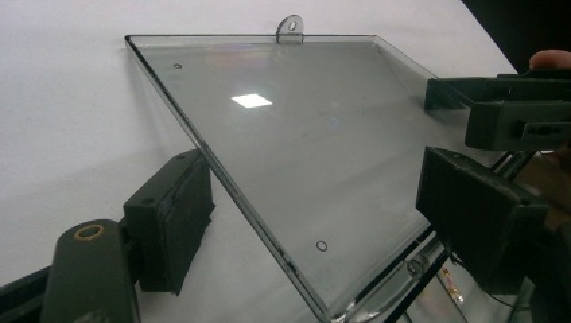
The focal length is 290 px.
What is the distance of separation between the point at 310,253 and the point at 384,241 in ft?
0.131

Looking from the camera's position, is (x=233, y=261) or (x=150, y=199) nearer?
(x=150, y=199)

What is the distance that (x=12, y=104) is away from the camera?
0.301ft

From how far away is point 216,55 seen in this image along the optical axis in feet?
0.454

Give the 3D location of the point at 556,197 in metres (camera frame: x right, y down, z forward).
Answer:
(0.175, 0.023, 0.187)

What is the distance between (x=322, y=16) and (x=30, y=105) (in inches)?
7.22

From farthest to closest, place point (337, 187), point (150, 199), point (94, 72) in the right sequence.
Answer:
point (337, 187), point (94, 72), point (150, 199)

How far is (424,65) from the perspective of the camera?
26.4 cm

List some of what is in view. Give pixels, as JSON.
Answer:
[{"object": "clear lid", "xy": [303, 155]}]

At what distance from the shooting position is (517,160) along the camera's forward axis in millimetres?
155

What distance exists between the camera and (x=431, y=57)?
11.04 inches

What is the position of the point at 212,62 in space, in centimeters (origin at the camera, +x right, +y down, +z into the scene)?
(-3.4, -4.6, 13.4)

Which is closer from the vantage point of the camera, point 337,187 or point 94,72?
point 94,72

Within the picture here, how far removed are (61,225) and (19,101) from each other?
0.144 feet

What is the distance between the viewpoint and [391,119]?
0.192 metres

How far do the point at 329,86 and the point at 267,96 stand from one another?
0.050 m

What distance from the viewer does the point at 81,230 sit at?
0.187ft

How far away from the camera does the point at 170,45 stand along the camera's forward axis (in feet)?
0.436
